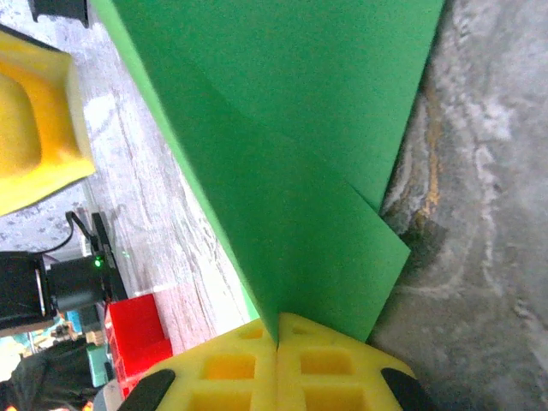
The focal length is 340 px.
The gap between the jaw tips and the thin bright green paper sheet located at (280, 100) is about 0.06 m.
